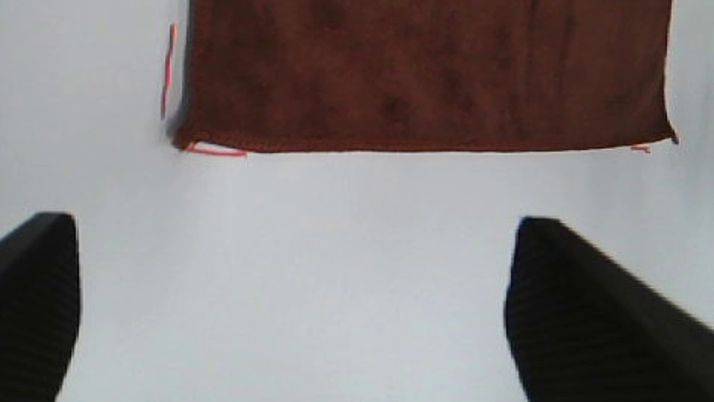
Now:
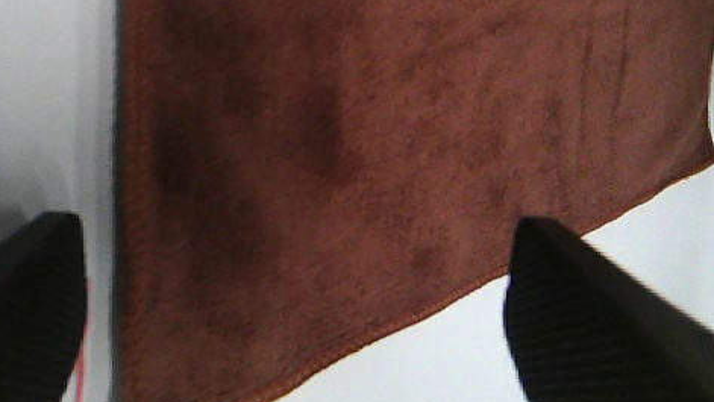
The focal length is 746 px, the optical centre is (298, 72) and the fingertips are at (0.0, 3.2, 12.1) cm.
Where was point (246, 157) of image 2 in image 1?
out of view
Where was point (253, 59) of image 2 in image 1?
out of view
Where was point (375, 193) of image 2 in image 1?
[354, 42]
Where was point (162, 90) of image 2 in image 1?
out of view
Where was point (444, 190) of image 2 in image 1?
[408, 62]
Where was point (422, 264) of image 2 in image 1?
[390, 109]
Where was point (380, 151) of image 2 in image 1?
[358, 14]
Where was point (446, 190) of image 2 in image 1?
[410, 62]
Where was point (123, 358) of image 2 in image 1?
[191, 76]
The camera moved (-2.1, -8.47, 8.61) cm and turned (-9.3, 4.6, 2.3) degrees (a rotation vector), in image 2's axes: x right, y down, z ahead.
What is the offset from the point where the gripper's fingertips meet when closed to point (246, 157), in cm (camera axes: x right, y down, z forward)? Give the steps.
Same point in image 1: out of view, so can't triangulate
Estimated depth ≈ 15.1 cm
Right of the camera = (x - centre x) × depth / focal length = (246 - 298) × 15.1 / 746 = -1.1 cm
Down from the camera = (y - centre y) × depth / focal length = (157 - 72) × 15.1 / 746 = 1.7 cm
Offset = (right, down, depth) - fingertips = (-1.1, 1.7, 15.1) - (0.0, 3.2, 12.1) = (-1.1, -1.5, 3.0) cm
Is that point where the fingertips would close? no
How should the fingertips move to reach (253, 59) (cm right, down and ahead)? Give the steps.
Same point in image 1: out of view, so can't triangulate
Estimated depth ≈ 14.9 cm
Right of the camera = (x - centre x) × depth / focal length = (253 - 298) × 14.9 / 746 = -0.9 cm
Down from the camera = (y - centre y) × depth / focal length = (59 - 72) × 14.9 / 746 = -0.3 cm
Offset = (right, down, depth) - fingertips = (-0.9, -0.3, 14.9) - (0.0, 3.2, 12.1) = (-0.9, -3.5, 2.8) cm
Is that point where the fingertips would close? no
